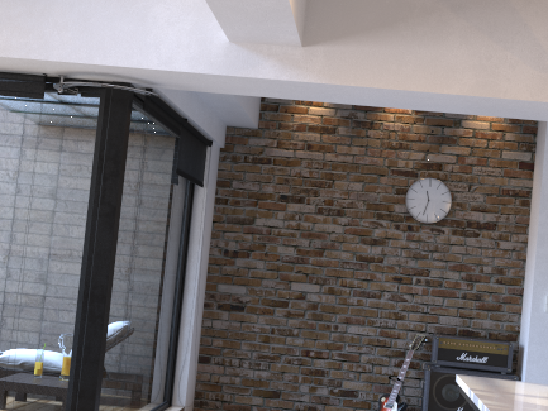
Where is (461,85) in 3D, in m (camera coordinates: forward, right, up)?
(5.43, 0.90, 0.58)

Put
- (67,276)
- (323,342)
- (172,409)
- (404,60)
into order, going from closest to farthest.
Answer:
1. (404,60)
2. (67,276)
3. (172,409)
4. (323,342)

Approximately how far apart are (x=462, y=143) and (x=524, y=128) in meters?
0.50

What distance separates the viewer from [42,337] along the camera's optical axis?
616 centimetres

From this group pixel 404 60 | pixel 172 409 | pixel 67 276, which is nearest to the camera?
pixel 404 60

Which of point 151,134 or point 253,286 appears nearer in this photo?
point 151,134

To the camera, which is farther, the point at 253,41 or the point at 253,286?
the point at 253,286

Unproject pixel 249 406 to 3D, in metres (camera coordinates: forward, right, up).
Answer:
(9.00, -0.19, -1.61)

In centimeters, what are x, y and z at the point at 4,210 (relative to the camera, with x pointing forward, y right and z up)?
(633, -153, -3)

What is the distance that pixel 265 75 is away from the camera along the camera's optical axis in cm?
551

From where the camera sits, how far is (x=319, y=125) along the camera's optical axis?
358 inches

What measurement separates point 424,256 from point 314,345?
1131 millimetres

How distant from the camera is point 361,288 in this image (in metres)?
8.98

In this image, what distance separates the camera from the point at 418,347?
28.8 ft

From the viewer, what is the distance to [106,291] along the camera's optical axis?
237 inches

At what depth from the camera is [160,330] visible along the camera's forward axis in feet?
26.1

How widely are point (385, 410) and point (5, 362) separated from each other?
337 cm

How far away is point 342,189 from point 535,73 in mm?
3740

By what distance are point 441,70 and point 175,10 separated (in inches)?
52.8

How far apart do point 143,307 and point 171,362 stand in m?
1.39

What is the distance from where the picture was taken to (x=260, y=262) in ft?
29.7

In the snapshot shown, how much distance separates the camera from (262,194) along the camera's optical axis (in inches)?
358

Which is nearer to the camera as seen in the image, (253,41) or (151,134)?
(253,41)
